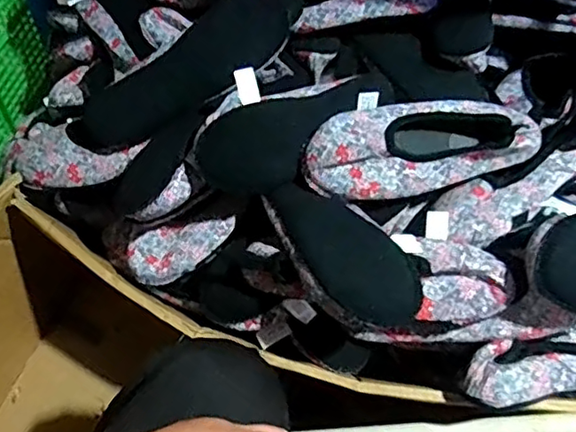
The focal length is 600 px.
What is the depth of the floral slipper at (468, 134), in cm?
62.5
